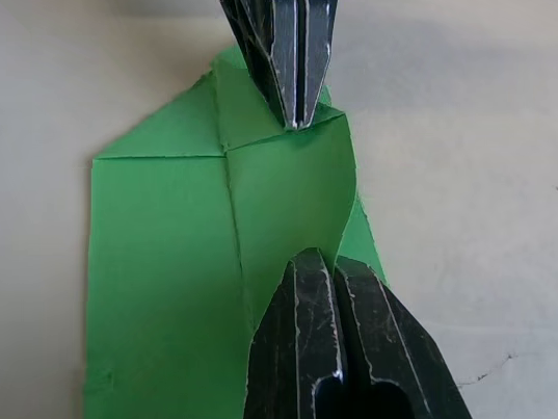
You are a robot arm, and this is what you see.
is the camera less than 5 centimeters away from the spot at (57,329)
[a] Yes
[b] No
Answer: [b]
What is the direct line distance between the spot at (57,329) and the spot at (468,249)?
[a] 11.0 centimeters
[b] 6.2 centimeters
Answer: [a]
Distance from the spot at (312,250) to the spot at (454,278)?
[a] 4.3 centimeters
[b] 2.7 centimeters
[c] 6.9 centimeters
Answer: [a]
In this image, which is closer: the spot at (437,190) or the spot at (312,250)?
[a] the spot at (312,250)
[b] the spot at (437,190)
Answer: [a]
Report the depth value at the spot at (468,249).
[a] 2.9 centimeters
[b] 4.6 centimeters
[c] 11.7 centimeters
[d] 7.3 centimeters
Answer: [c]
